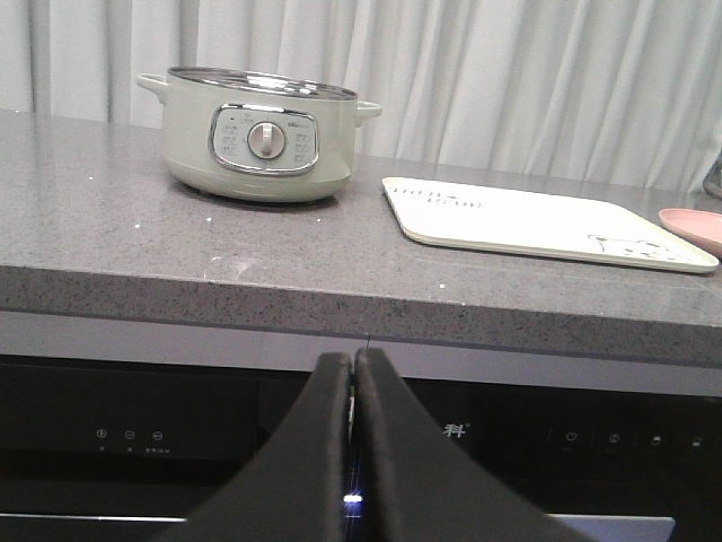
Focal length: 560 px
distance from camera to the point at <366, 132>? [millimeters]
Close to 1075 millimeters.

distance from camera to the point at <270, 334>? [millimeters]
Close to 485 millimeters.

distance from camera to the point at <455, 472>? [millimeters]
Close to 74 millimeters.

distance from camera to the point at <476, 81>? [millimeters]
Close to 1038 millimeters.

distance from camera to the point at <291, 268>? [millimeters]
Close to 503 millimeters.

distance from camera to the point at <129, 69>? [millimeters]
Close to 1000 millimeters.

